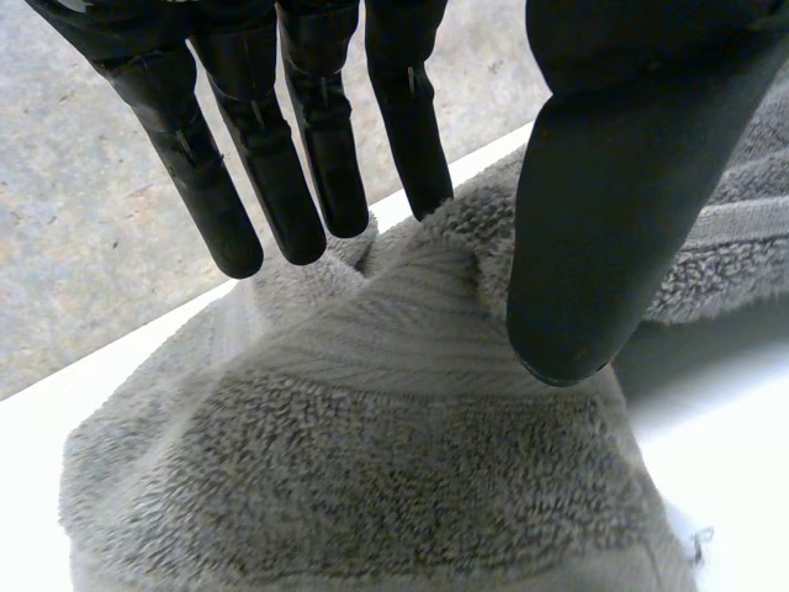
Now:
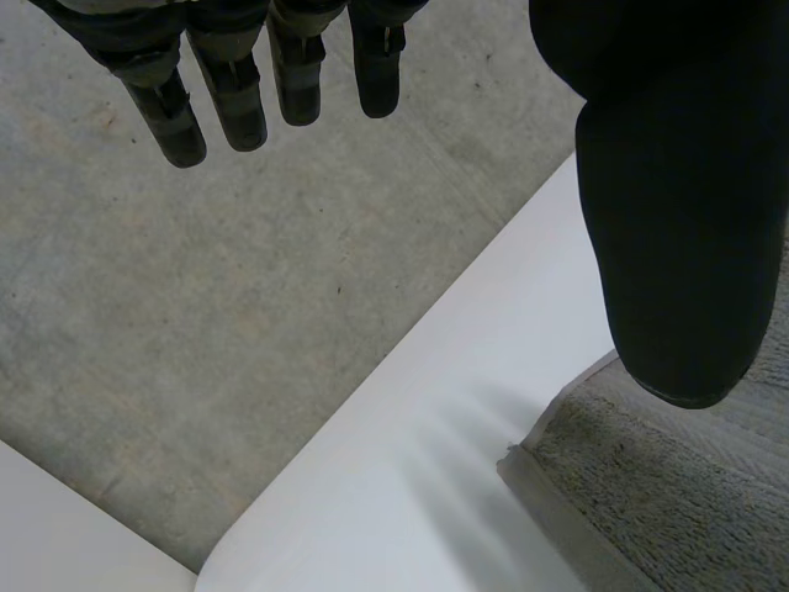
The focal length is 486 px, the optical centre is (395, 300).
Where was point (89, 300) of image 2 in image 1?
out of view
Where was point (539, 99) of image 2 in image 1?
[370, 141]
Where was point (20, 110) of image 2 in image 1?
out of view
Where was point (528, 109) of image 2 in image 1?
[358, 145]
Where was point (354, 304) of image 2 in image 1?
[127, 263]
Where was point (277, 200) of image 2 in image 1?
[74, 134]
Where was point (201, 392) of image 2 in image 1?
out of view
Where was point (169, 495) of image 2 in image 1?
out of view
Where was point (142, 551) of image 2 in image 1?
out of view
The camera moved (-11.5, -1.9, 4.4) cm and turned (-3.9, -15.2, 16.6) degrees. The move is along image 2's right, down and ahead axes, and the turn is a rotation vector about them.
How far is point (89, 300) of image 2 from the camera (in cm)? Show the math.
Match in image 1: out of view, so can't triangulate
Depth ≈ 51.9 cm
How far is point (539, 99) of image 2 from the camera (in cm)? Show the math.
Match in image 1: (370, 141)
Lens distortion: small
Corrected for the turn = (370, 141) rotated by (3.9, 15.2, -16.6) degrees = (448, 98)
Shift in x = 448 - 539 = -91 px
Pixels from centre = 448 - 395 = 53 px
Depth = (focal length · move right - pixels from centre · move ahead) / shift = (486 · (-11.5) - 53 · 4.4) / (-91) = (-5589 - 233.2) / (-91) = -5822.2 / (-91) = 64.0 cm
